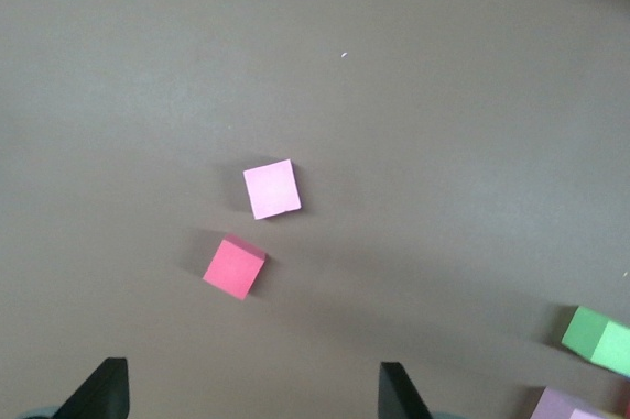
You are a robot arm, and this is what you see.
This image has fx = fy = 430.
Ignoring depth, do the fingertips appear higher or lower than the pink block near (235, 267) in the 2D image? Lower
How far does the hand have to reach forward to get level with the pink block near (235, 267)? 0.379 m
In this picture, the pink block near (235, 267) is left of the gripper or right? Left
